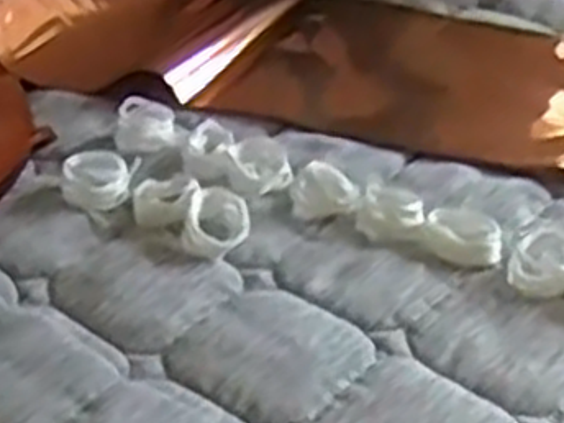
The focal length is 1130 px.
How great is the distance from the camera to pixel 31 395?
16.20 inches

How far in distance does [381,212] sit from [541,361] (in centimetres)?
9.7

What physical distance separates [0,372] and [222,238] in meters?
0.113

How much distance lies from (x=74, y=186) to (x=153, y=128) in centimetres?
5.3

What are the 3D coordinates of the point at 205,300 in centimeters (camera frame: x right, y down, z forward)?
(-3.1, 3.6, 45.3)

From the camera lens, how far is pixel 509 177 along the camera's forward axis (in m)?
0.517

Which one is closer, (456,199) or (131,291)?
(131,291)

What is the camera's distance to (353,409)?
40.6 centimetres

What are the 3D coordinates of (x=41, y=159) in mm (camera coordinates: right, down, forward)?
(-114, -25, 532)

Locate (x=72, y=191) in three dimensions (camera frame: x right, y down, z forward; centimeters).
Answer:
(-9.2, -0.9, 49.4)

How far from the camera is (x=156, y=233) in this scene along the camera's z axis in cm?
48.7

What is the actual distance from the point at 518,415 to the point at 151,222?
17.6 cm

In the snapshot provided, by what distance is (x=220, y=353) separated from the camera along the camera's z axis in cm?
42.8

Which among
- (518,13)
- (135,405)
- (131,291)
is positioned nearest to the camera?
(135,405)

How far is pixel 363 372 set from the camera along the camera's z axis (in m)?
0.421

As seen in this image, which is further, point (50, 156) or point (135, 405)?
point (50, 156)

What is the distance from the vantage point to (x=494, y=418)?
1.330 ft

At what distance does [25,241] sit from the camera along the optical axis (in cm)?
48.1

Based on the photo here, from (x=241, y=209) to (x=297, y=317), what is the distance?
6.3cm

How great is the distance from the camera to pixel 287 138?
1.780ft

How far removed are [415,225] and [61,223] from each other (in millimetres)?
152

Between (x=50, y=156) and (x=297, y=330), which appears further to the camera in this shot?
(x=50, y=156)

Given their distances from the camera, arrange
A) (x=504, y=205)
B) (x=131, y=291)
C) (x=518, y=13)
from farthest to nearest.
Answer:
(x=518, y=13), (x=504, y=205), (x=131, y=291)
